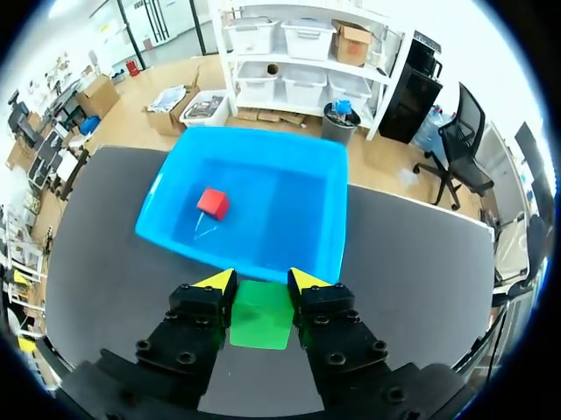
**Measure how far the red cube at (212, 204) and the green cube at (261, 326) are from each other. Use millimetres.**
about 170 millimetres

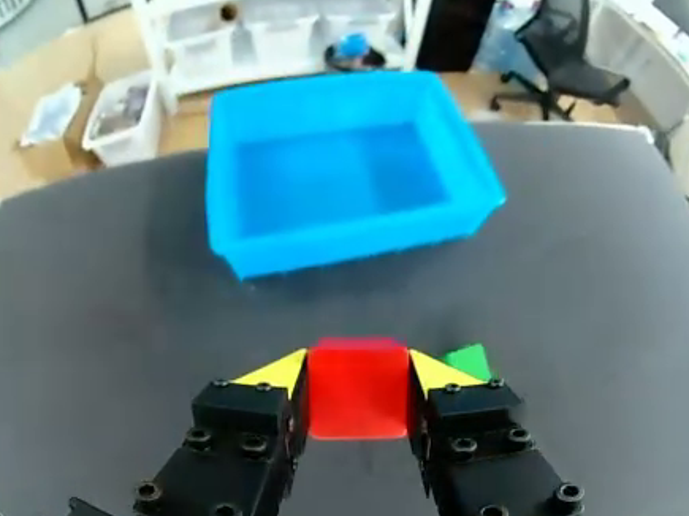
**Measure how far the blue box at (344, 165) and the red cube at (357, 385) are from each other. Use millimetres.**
about 263 millimetres

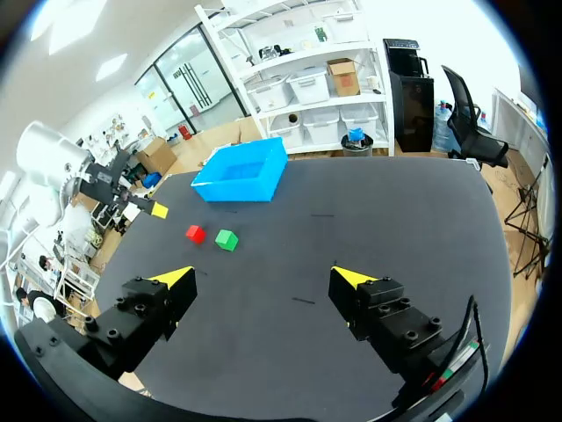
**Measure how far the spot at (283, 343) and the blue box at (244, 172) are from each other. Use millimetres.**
about 453 millimetres

